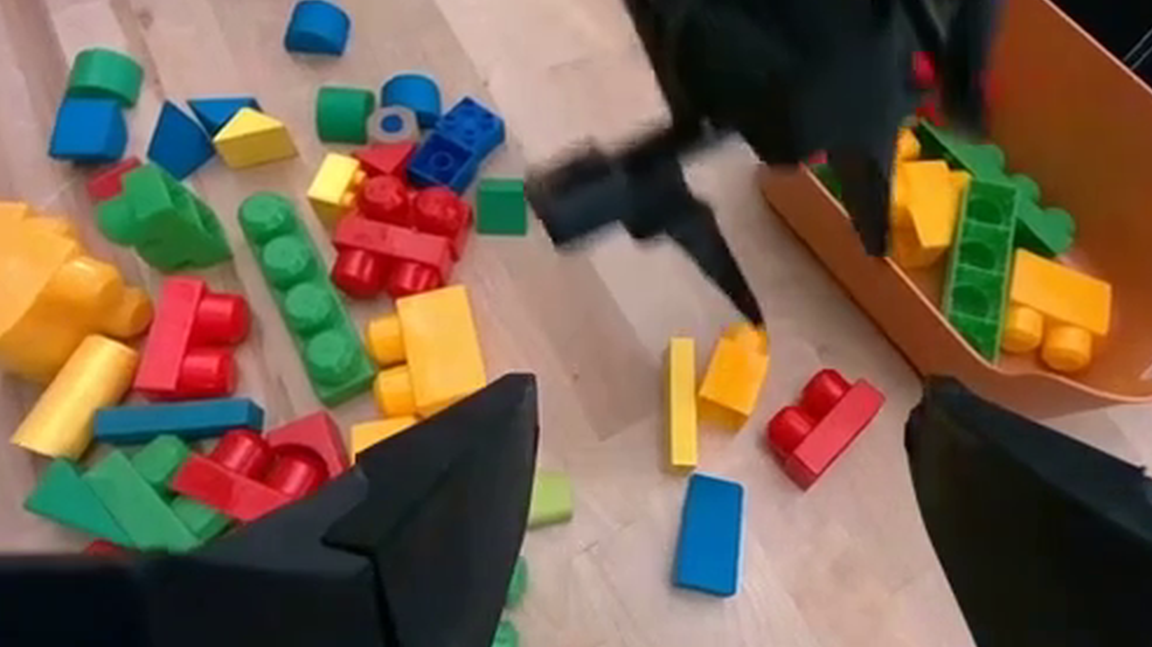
Reading this photo left to right like a line of text, which comes first, the blue block at <709, 547> or the small green block at <106, 75>? the small green block
To wedge a folded napkin into the gap between the small green block at <106, 75> and the blue block at <709, 547>, which side of the blue block at <709, 547> should it go against, from the camera's view: left or right? left
